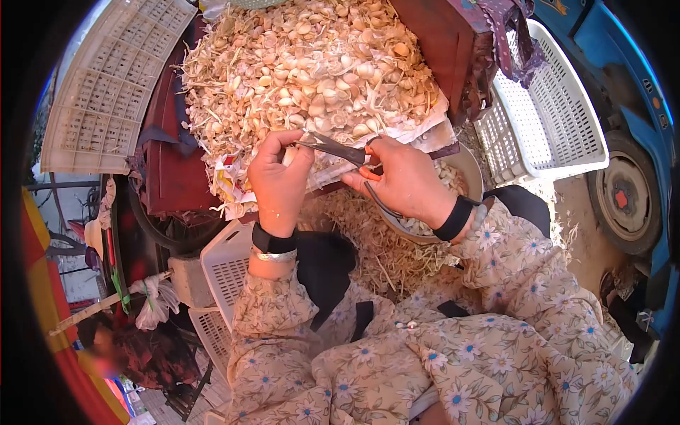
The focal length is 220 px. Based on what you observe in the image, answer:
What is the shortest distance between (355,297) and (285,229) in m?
0.224

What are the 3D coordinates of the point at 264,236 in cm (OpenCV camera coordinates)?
(-9.8, 2.2, 22.8)

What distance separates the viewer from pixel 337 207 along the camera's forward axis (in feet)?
2.415

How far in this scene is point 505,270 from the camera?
187 mm

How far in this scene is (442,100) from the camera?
0.282m

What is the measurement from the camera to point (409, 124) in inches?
12.57

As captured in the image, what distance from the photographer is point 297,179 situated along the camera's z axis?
22.9 cm

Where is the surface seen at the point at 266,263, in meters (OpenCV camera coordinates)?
(-0.102, 0.056, 0.239)

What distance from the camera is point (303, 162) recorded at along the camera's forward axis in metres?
0.228

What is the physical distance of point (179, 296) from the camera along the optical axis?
24.81 inches

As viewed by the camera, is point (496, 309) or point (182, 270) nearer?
point (496, 309)

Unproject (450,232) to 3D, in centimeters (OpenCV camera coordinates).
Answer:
(11.3, 1.9, 23.4)

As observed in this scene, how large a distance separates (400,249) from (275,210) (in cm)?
52.5

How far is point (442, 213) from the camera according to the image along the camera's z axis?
0.230 metres

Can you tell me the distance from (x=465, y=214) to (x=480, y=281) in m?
0.082

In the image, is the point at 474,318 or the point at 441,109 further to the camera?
the point at 441,109

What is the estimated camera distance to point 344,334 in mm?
341

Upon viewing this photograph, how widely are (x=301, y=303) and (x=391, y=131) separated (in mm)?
292

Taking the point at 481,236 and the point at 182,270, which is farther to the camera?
the point at 182,270

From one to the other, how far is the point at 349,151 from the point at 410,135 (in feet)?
0.413

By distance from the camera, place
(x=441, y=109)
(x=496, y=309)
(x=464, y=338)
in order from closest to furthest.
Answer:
(x=464, y=338)
(x=496, y=309)
(x=441, y=109)

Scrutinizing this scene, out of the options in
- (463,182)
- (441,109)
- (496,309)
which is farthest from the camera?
(463,182)

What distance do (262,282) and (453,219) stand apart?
0.777 feet
